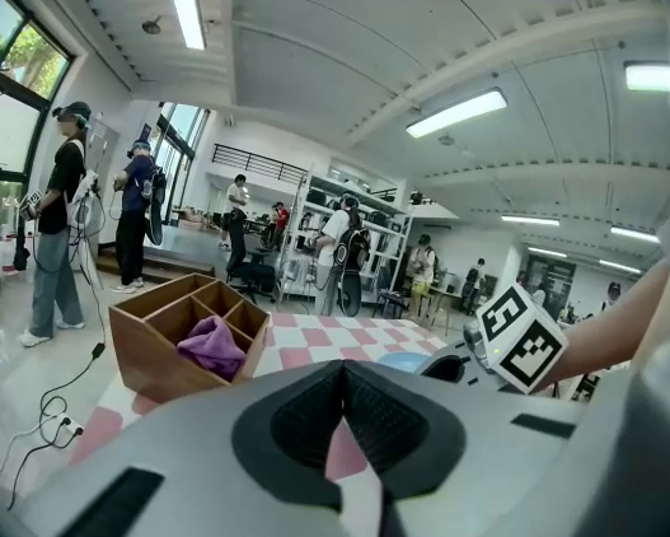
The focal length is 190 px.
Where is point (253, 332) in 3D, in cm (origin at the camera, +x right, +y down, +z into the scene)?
(-15.9, 12.5, 35.0)

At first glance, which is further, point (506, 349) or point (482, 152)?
point (482, 152)

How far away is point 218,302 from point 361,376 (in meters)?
0.336

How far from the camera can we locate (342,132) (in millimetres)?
2924

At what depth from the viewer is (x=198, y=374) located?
0.521 ft

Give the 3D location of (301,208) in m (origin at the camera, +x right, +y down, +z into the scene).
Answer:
(-0.451, -0.820, 2.522)

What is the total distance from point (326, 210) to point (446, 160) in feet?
7.508

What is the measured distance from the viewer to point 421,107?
1.782 meters

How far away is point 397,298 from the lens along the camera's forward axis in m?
3.049

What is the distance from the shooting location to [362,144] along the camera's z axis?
123.04 inches

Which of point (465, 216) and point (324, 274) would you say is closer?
point (324, 274)

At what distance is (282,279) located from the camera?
105.31 inches

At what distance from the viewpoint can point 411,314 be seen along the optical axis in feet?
11.413

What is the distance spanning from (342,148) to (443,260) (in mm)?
4195

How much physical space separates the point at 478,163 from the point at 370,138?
6.048 feet

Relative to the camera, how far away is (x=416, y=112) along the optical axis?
190.0 cm

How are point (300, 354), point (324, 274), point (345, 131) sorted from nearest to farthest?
point (300, 354) → point (324, 274) → point (345, 131)

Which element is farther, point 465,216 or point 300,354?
point 465,216

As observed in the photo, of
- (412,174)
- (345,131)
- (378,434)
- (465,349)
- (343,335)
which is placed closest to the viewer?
(378,434)

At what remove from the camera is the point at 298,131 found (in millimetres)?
2722

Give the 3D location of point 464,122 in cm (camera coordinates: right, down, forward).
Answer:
(159.4, -181.3, 174.4)

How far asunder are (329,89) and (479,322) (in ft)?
9.477

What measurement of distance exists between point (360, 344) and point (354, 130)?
3359 mm
